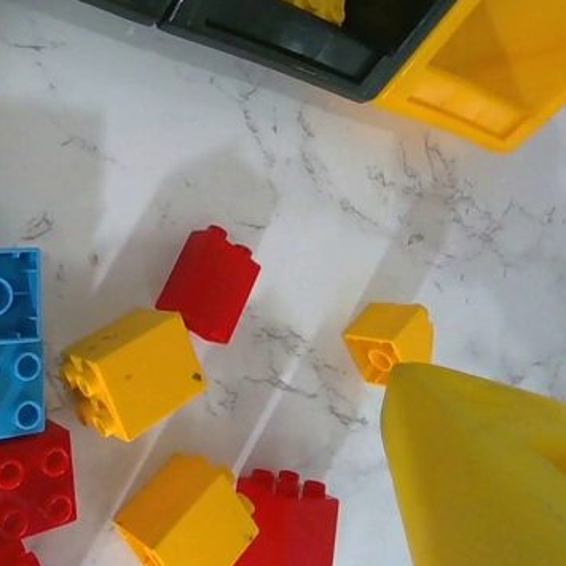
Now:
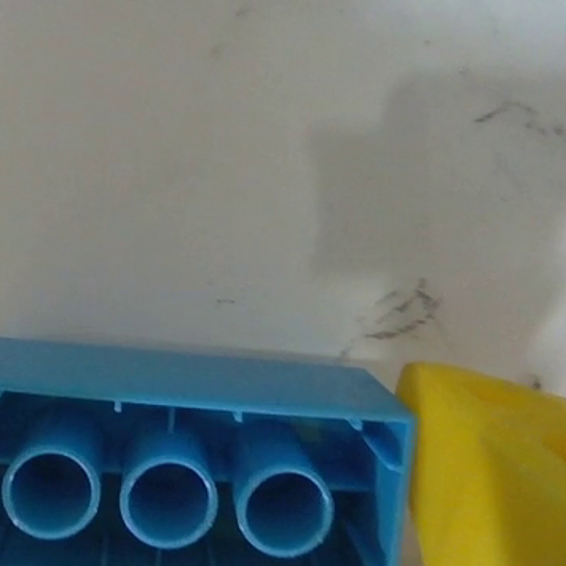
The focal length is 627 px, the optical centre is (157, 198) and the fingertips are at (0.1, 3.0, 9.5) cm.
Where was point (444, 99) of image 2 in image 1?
[47, 134]
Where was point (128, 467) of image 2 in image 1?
out of view
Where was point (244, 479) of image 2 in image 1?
out of view
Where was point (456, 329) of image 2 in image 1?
[61, 234]
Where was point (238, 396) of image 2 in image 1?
out of view
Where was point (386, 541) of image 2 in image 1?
[35, 306]
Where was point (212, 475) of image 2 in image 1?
out of view
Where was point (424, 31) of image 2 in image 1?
[37, 105]
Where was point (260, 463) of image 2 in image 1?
out of view
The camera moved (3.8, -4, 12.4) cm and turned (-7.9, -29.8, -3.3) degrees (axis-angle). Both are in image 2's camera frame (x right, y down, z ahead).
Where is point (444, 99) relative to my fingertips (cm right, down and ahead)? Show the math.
Same point in image 1: (47, 134)
Lens distortion: small
With the camera's turn undone = (47, 134) rotated by (7.9, 29.8, 3.3) degrees = (392, 41)
Disparity in y = 41 − 99 = -58 px
Pixels from centre = 41 − 198 = -157 px
Depth = (focal length × move down − pixels from centre × move ahead) / disparity = (627 × (-4) − (-157) × 12.4) / (-58) = (-2508 − (-1946.8)) / (-58) = -561.2 / (-58) = 9.7 cm
Right of the camera = (x − centre x) × depth / focal length = (444 − 157) × 9.7 / 627 = 4.4 cm
Down from the camera = (y − centre y) × depth / focal length = (99 − 198) × 9.7 / 627 = -1.5 cm
Offset = (right, down, depth) − fingertips = (4.4, -1.5, 9.7) − (0.1, 3.0, 9.5) = (4.3, -4.5, 0.2) cm
Would closing now pinch that exact spot? no
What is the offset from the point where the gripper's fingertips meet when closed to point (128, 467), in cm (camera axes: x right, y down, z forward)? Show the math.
Same point in image 1: out of view, so can't triangulate
Depth by eye ≈ 8.4 cm
Right of the camera = (x − centre x) × depth / focal length = (128 − 157) × 8.4 / 627 = -0.4 cm
Down from the camera = (y − centre y) × depth / focal length = (467 − 198) × 8.4 / 627 = 3.6 cm
Offset = (right, down, depth) − fingertips = (-0.4, 3.6, 8.4) − (0.1, 3.0, 9.5) = (-0.5, 0.6, -1.1) cm
Would closing now pinch that exact spot? yes
